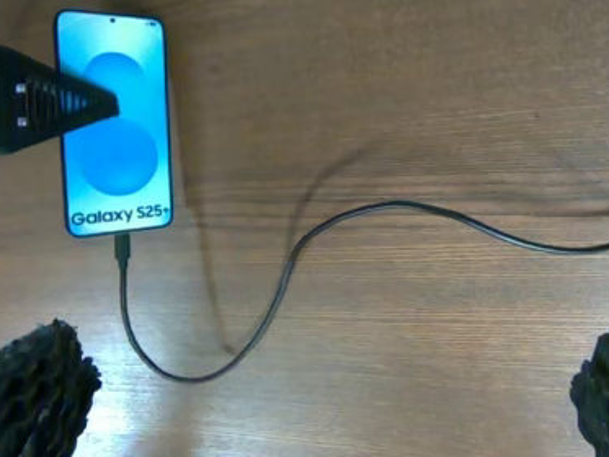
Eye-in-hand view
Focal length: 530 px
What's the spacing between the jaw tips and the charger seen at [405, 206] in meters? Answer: About 0.279 meters.
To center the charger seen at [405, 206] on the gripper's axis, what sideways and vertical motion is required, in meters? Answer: 0.044 meters to the right, 0.111 meters down.
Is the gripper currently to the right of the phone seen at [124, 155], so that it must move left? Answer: Yes.
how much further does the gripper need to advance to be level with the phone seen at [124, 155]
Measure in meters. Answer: About 0.278 meters.
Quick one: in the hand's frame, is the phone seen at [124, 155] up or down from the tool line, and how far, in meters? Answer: 0.085 meters down.
